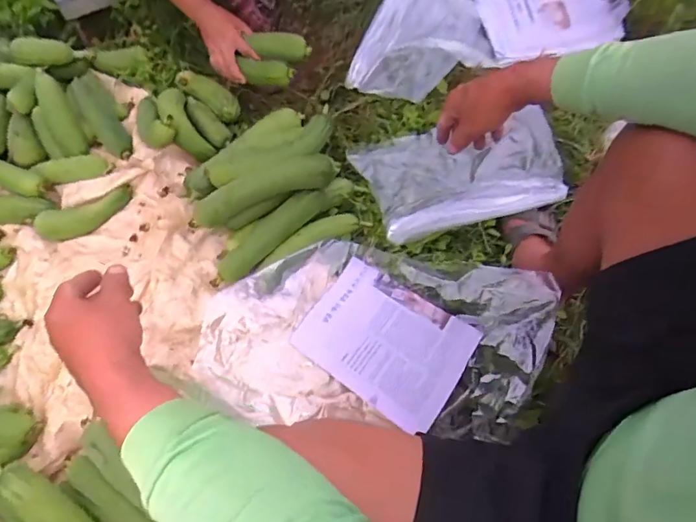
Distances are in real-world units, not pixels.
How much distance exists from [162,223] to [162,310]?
0.190 m

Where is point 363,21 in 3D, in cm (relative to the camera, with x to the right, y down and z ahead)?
(3.7, -58.1, 112.2)

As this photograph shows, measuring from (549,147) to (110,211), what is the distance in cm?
86.2

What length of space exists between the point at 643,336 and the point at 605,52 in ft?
0.968

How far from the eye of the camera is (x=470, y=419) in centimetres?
74.1

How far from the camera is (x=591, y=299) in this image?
0.524 metres

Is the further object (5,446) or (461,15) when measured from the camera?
(461,15)

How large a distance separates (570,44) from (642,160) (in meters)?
0.747

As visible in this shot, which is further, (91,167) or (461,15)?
(461,15)

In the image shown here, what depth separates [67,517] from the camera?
0.682 metres

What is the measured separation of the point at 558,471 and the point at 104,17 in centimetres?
126.7

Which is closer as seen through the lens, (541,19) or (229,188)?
(229,188)

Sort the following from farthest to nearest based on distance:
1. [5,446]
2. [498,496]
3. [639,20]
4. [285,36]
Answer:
[639,20] → [285,36] → [5,446] → [498,496]

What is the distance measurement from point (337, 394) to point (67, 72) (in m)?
0.915

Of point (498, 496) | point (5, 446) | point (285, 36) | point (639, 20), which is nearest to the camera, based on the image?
point (498, 496)

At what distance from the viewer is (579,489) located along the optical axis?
46.0 centimetres

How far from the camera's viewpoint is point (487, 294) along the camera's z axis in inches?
30.08

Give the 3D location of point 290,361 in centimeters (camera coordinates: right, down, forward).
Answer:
(-9.9, 17.0, 79.0)

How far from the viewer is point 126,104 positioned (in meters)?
0.993

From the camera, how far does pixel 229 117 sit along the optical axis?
971 millimetres

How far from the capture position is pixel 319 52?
1118mm

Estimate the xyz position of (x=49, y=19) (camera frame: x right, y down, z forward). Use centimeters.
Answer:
(-66.5, -54.0, 103.4)

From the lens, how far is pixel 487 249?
883 mm
